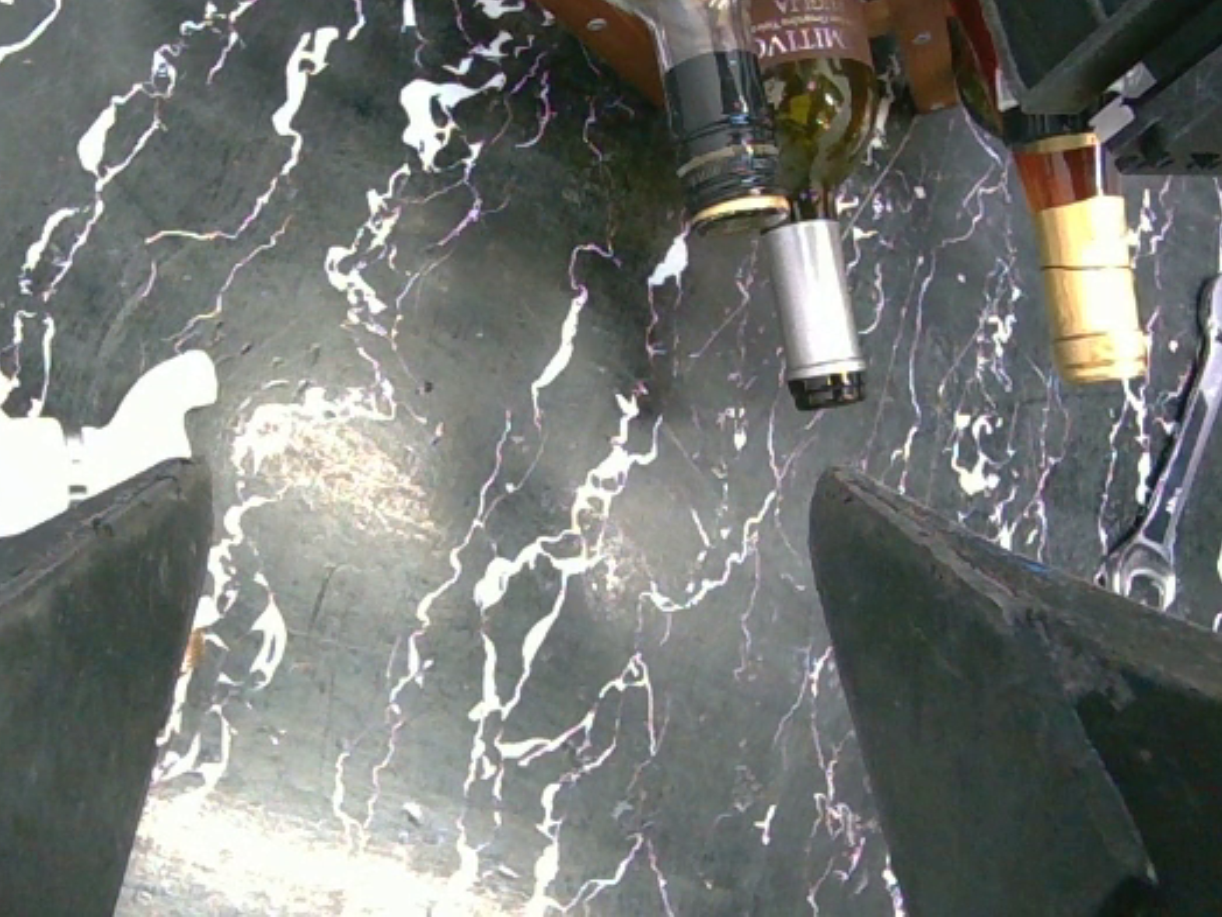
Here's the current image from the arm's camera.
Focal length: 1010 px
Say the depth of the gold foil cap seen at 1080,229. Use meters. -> ~0.342 m
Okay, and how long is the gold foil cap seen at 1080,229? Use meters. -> ~0.061 m
